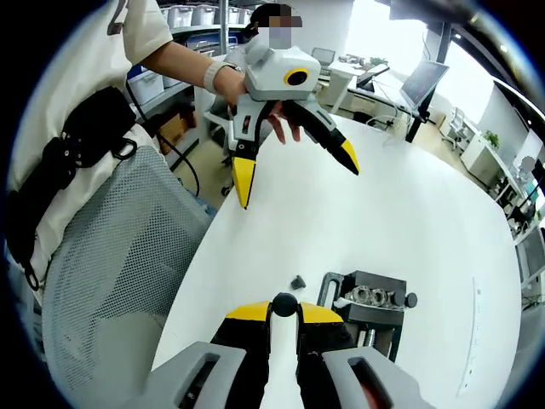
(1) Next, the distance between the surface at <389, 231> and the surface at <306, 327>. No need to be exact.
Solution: about 0.27 meters
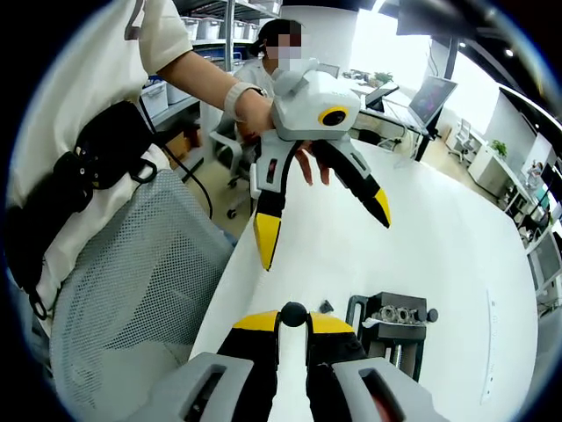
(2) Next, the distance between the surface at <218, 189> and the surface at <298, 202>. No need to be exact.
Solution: about 1.21 meters
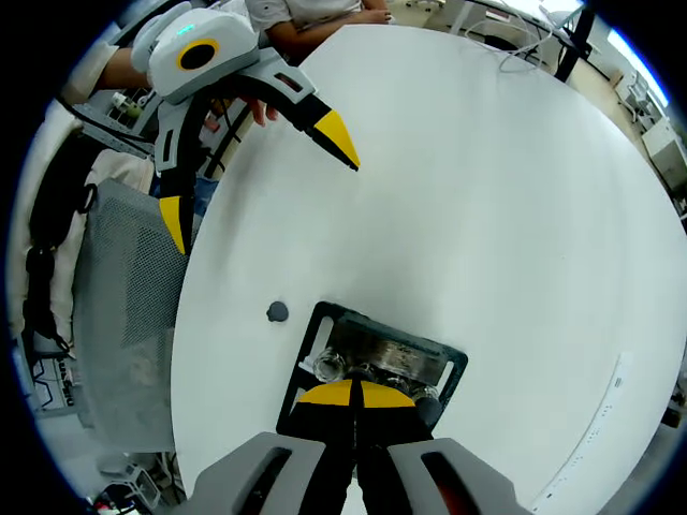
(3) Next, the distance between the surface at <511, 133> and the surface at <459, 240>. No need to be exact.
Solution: about 0.16 meters
